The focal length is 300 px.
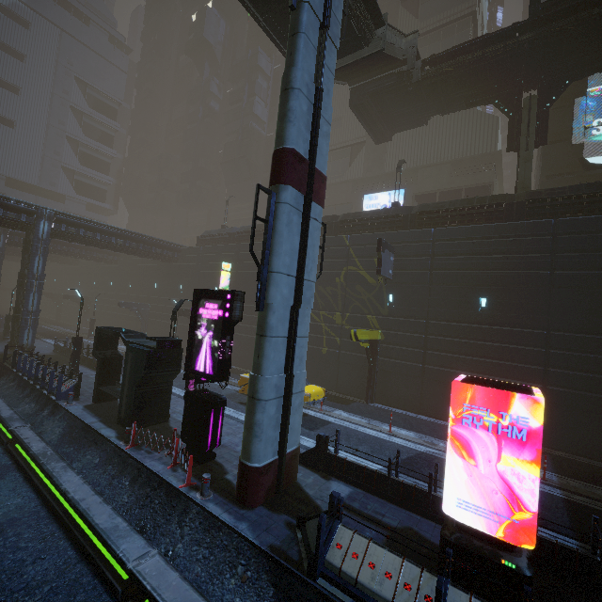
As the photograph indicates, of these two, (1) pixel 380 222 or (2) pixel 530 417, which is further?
(1) pixel 380 222

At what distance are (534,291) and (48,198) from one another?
7781cm

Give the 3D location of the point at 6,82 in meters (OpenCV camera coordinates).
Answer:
(-50.24, -37.26, 51.28)

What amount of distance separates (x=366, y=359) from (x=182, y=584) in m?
16.6

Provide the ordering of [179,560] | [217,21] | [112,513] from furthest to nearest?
[217,21]
[112,513]
[179,560]

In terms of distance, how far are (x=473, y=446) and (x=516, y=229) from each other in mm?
11931

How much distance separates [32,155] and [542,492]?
260 ft

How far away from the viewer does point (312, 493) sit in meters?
9.34

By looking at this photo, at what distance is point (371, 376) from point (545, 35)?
76.0ft

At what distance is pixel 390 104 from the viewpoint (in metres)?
24.5

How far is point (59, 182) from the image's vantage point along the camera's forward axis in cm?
5775

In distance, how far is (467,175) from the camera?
32.5 m

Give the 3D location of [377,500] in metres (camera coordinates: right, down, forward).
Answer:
(2.37, 6.17, 9.29)

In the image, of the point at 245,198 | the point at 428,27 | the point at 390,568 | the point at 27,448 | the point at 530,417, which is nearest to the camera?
the point at 390,568

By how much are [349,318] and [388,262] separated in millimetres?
5077

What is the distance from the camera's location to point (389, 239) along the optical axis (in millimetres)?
21047

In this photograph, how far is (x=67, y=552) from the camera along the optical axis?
7.59 metres

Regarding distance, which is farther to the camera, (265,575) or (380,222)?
(380,222)

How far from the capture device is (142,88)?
7300cm

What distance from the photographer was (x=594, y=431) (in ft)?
47.7

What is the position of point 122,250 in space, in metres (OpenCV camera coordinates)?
(-18.17, -5.13, 30.69)

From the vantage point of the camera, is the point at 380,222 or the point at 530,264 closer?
the point at 530,264

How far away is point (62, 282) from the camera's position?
57000 mm
